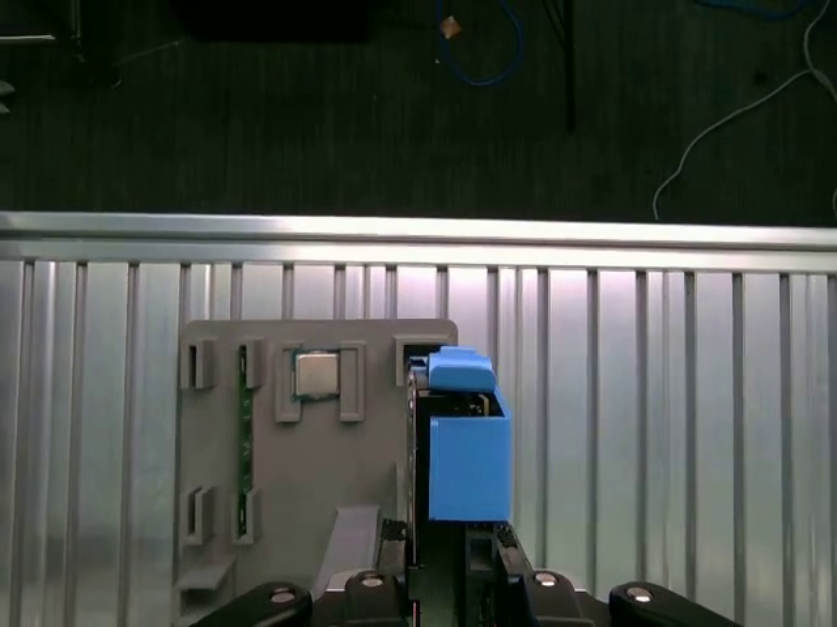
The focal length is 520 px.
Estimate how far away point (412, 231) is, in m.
0.405
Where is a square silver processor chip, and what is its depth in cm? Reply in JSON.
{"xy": [318, 369], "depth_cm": 38.1}
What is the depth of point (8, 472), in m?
0.385
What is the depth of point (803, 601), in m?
0.405
